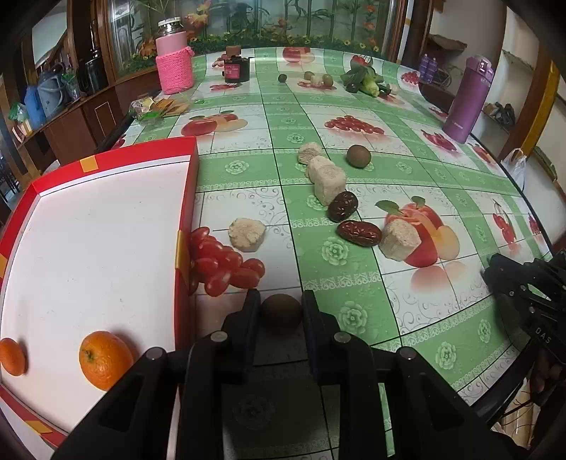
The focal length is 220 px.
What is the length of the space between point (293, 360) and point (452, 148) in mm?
439

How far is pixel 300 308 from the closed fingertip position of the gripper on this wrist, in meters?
0.02

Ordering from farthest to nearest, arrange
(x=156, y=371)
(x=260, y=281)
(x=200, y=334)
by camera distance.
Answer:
(x=260, y=281)
(x=200, y=334)
(x=156, y=371)

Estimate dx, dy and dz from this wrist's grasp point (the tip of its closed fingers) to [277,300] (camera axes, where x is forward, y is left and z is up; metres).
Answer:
(-0.014, 0.002, 0.001)

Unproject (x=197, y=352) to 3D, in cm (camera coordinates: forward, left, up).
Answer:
(6.7, 3.0, -4.1)

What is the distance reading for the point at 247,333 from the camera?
81 millimetres

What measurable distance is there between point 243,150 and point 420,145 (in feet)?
0.88

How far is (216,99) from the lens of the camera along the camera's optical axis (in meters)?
0.31

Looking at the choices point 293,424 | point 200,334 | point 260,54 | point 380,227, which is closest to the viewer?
point 293,424

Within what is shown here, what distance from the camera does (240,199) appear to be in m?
0.17

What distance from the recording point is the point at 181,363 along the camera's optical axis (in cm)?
6.8

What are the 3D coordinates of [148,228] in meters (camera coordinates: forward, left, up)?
(0.146, 0.102, 0.009)

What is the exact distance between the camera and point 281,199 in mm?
177

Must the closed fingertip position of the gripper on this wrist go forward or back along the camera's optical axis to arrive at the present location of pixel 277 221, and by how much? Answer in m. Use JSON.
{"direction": "forward", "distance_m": 0.032}

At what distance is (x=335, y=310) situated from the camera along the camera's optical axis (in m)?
0.13

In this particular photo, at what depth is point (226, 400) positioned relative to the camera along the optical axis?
0.306 feet

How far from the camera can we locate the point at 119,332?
3.93 inches

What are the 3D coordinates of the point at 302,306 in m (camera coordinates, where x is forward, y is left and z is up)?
(0.113, -0.011, -0.036)

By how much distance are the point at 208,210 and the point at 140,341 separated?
4.39 inches

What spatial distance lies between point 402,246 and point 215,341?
0.13m

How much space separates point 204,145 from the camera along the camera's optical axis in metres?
0.22

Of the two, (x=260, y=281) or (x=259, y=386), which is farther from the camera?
(x=260, y=281)

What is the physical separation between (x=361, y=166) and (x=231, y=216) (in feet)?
0.46

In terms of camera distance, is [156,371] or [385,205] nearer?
[156,371]

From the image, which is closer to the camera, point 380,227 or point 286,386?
point 286,386

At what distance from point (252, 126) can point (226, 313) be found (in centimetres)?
22.4

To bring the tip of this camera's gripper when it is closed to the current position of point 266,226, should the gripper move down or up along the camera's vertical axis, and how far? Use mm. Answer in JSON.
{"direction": "up", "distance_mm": 44}
